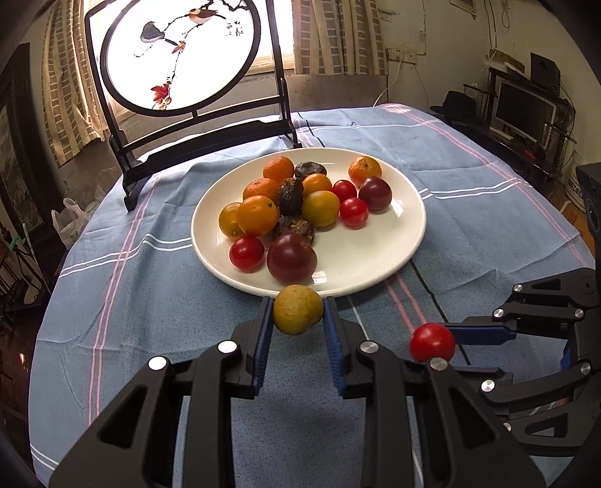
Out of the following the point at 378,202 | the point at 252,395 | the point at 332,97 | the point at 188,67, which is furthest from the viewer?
the point at 332,97

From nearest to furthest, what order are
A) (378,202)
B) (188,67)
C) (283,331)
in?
(283,331)
(378,202)
(188,67)

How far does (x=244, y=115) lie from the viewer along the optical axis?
0.959 m

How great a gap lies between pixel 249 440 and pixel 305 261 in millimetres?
141

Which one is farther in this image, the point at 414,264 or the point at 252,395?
the point at 414,264

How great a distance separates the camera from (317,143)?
1.414 ft

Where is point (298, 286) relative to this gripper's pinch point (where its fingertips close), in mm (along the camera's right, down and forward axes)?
(1, -15, -13)

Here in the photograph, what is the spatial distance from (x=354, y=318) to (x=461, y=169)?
14.02 inches

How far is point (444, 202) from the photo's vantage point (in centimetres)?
26.7

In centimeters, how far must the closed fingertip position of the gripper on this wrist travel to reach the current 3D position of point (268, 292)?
3.6

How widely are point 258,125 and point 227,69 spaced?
134mm

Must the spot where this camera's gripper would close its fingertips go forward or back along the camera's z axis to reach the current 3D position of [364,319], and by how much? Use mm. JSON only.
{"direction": "forward", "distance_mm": 44}

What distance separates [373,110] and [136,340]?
755 millimetres

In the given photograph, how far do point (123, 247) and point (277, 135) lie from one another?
1.126 ft

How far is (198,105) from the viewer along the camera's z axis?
33.6 cm

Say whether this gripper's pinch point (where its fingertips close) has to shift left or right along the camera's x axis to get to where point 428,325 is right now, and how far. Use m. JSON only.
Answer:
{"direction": "right", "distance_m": 0.080}

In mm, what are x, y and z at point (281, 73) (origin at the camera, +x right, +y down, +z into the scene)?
(-29, -317, 335)

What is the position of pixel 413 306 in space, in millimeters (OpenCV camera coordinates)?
(100, 51, 175)

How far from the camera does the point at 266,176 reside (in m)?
0.295

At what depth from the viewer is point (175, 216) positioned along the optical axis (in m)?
0.301

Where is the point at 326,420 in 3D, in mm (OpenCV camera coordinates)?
(19, 115, 121)

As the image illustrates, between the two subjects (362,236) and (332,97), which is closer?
(362,236)

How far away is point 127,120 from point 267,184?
1118 mm

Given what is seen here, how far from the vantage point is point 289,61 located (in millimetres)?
799

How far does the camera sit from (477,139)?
782 mm

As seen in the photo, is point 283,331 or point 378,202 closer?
point 283,331

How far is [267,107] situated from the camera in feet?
3.151
